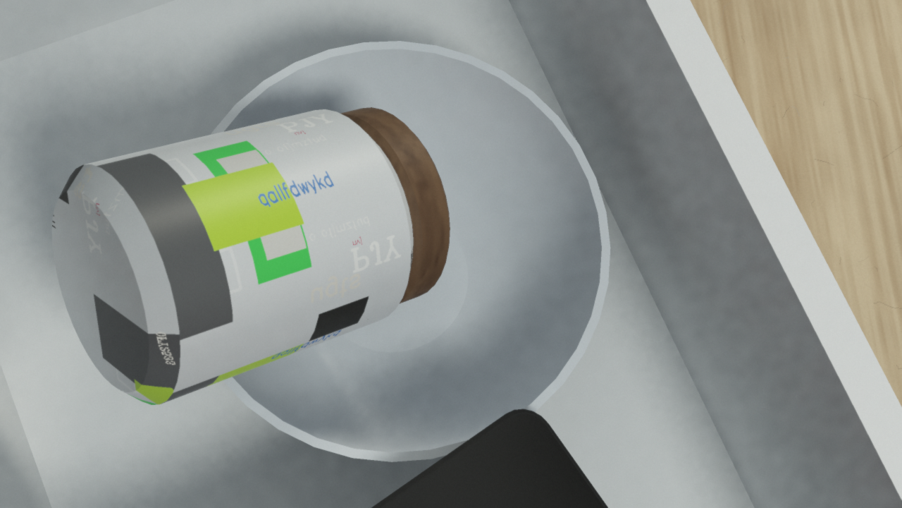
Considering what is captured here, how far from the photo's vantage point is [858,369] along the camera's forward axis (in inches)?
12.87

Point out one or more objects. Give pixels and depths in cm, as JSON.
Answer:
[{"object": "jar", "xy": [246, 246], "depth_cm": 31.7}]

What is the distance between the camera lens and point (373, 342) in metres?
0.43

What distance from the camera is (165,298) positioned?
0.30 m

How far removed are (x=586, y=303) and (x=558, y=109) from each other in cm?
10.1

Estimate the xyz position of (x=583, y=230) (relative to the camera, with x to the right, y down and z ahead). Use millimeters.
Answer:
(47, -8, 409)

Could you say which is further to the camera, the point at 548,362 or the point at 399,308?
the point at 399,308

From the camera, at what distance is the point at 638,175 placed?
1.354 feet

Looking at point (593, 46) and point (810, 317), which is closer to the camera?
point (810, 317)

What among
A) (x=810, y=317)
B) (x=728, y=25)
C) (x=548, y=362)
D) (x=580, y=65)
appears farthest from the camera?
(x=728, y=25)

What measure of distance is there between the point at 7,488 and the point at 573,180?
21.4 cm

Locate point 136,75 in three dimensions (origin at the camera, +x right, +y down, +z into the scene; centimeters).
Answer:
(-12.4, -7.0, 45.4)

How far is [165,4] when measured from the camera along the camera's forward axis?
462mm

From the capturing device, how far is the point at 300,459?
0.42 meters

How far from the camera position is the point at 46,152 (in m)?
0.44

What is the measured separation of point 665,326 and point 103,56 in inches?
9.60

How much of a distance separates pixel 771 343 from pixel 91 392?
0.788 ft

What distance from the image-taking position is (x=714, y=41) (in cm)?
48.2
